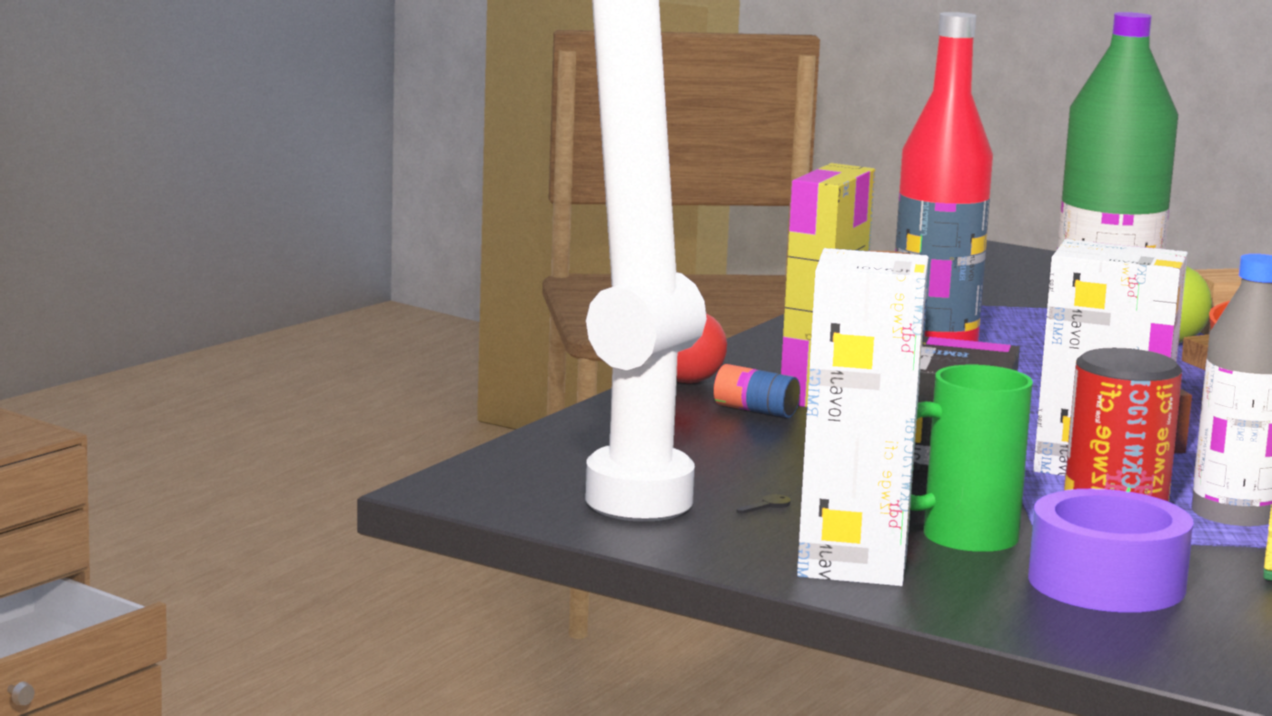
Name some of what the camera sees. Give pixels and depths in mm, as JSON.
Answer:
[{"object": "mug", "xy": [976, 457], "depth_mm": 1653}, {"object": "bottle", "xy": [949, 188], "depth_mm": 2034}]

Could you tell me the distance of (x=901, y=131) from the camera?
467.8cm

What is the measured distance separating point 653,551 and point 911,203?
1.734ft

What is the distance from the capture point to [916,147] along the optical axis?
2.04 m

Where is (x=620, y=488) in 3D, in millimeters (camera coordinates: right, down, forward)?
(-11, 90, 1694)

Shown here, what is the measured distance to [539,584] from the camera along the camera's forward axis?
153.03 inches

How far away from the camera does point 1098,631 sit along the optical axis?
1536 mm

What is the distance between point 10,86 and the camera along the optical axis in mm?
4594

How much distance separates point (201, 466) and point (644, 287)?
2832 millimetres

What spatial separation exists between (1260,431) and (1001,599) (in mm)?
264

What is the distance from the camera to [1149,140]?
198.5 cm

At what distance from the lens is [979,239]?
81.08 inches

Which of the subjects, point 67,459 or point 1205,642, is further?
point 67,459

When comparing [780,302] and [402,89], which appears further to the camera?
[402,89]

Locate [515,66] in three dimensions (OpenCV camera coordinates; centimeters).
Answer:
(-21.9, -53.0, 448.9)

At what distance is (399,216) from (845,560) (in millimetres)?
3990

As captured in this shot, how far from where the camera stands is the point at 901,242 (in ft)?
6.79

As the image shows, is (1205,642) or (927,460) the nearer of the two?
(1205,642)
